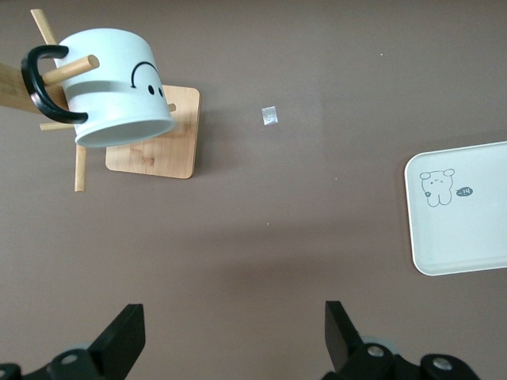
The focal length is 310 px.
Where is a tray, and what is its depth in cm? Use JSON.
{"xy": [456, 186], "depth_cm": 53.0}
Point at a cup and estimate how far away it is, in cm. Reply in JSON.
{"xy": [116, 102], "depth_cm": 25.2}
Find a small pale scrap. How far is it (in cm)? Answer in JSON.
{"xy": [270, 116], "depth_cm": 53.7}
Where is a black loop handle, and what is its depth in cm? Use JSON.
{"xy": [34, 83], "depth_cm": 22.3}
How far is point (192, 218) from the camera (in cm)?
56.0
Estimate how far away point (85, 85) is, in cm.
24.7
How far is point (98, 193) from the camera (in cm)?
56.5
